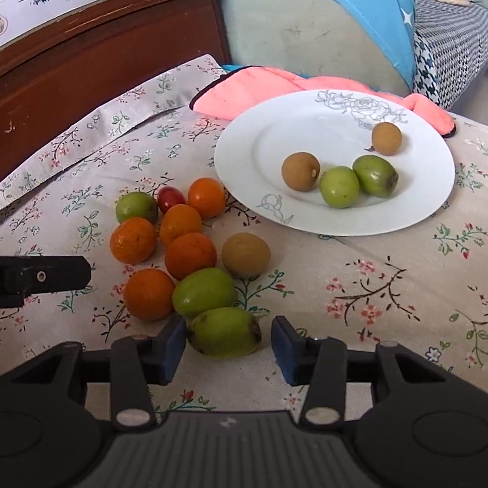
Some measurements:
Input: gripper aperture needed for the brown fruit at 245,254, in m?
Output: I'd say 0.030m.
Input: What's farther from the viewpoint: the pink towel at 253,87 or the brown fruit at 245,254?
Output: Looks like the pink towel.
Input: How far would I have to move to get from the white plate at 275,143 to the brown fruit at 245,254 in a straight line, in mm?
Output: approx 138mm
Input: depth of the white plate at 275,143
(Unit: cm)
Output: Around 27.8cm.
